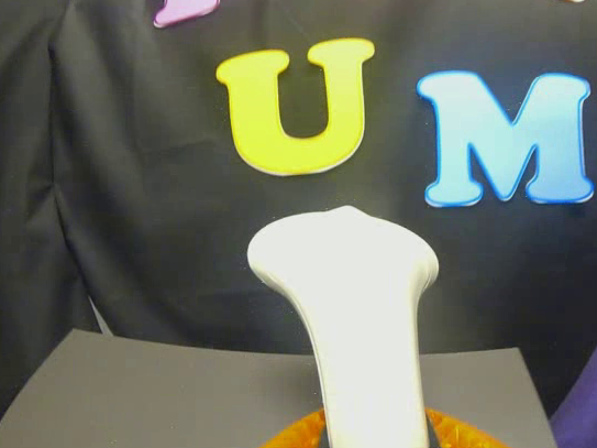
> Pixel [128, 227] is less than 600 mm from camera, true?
Nope.
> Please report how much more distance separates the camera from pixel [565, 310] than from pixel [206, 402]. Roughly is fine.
Roughly 418 mm.
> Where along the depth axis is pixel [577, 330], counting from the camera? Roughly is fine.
Roughly 696 mm.
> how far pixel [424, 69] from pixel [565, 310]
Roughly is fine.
Roughly 731 mm.
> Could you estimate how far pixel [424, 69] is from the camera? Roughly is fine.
Roughly 611 mm.
